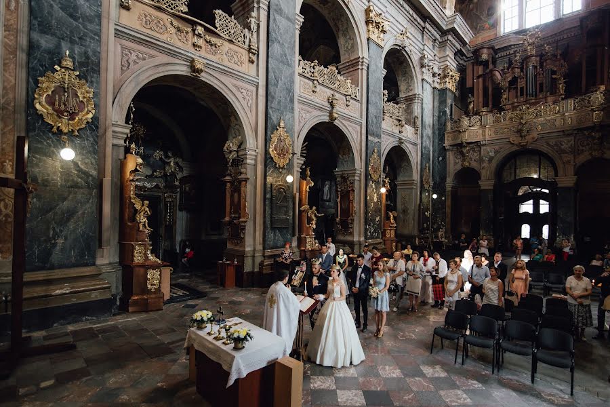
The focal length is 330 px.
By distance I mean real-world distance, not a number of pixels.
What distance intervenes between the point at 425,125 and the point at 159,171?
1432cm

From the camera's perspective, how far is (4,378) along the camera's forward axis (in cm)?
431

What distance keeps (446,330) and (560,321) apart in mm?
1832

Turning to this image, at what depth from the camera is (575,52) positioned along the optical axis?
1861 centimetres

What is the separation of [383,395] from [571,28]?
77.0 feet

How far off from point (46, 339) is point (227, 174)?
6.31 metres

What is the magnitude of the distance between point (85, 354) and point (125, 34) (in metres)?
6.69

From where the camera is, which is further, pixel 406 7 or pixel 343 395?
pixel 406 7

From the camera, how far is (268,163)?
1055 centimetres

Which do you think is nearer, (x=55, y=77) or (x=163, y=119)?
(x=55, y=77)

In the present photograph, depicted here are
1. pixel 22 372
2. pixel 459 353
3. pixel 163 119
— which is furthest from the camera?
pixel 163 119

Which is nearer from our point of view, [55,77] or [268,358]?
[268,358]

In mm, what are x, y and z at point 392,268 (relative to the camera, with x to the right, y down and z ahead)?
(2343, 1746, 8914)

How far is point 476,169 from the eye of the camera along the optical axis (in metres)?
19.8

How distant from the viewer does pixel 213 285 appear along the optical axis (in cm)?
1023

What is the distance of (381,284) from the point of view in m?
6.50

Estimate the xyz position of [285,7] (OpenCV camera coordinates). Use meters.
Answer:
(-0.63, -6.42, 10.93)

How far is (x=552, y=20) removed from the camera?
65.1ft

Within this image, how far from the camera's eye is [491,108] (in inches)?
795

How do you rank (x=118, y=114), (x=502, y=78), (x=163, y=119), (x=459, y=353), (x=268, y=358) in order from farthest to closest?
1. (x=502, y=78)
2. (x=163, y=119)
3. (x=118, y=114)
4. (x=459, y=353)
5. (x=268, y=358)

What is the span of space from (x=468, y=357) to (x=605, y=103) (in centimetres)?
1679

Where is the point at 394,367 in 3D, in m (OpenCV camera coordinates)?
(1.36, 2.51, 5.09)

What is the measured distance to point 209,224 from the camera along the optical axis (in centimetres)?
1416
